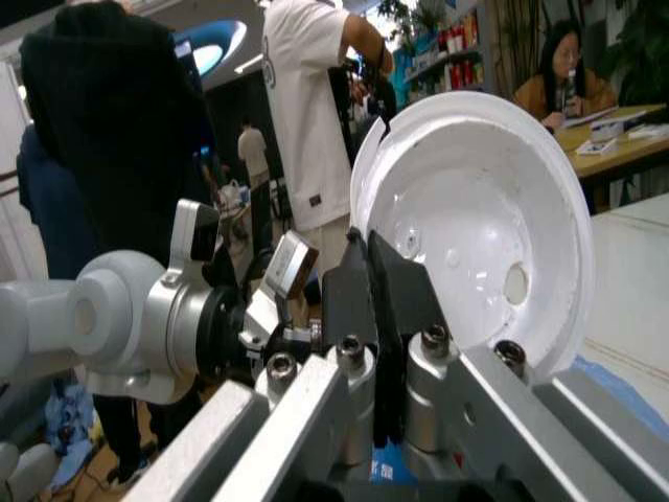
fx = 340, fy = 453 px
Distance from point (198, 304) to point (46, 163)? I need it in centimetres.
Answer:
163.4 cm
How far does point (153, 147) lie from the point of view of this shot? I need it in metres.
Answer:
1.066 m
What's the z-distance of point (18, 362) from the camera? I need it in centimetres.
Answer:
30.6 cm
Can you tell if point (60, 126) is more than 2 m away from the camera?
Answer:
Nope
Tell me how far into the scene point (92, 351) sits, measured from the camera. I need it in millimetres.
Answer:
296 mm
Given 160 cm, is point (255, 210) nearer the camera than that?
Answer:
Nope
